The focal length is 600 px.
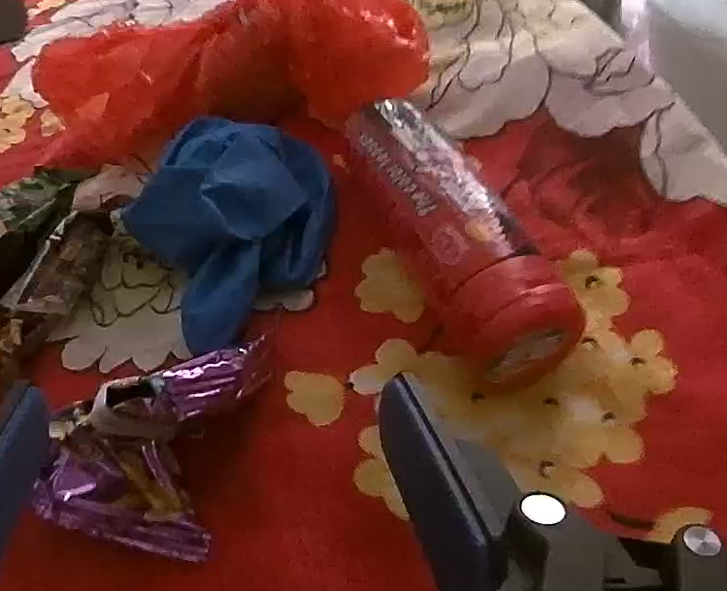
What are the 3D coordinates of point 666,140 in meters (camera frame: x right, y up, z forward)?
(0.108, 0.049, 0.183)

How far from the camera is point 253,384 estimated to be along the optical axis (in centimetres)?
13.7

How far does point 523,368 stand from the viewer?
142mm

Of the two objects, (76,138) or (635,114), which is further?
(76,138)

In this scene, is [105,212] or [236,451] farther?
[105,212]

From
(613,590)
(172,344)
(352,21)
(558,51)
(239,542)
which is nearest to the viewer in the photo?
(613,590)

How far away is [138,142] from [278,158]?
6.5 cm

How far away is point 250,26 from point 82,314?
0.12m

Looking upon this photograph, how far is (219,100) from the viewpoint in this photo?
0.20 m

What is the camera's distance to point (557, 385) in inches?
5.77

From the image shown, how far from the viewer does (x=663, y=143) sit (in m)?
0.18

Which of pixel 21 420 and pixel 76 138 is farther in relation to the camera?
pixel 76 138

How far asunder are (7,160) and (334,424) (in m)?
0.20

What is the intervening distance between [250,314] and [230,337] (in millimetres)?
15

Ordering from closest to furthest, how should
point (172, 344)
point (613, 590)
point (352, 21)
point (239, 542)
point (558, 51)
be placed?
point (613, 590) → point (239, 542) → point (172, 344) → point (352, 21) → point (558, 51)

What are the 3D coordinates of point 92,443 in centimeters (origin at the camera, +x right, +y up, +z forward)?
(-6.3, -3.7, 12.9)

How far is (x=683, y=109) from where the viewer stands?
18.8 centimetres

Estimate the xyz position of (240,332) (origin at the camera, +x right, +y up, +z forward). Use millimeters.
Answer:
(-32, -10, 155)

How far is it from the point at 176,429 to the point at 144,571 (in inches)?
1.44

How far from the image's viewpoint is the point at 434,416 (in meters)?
0.10

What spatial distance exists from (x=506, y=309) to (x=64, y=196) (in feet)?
0.49

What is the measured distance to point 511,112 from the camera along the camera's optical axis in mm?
204

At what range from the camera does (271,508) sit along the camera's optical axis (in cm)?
13.4
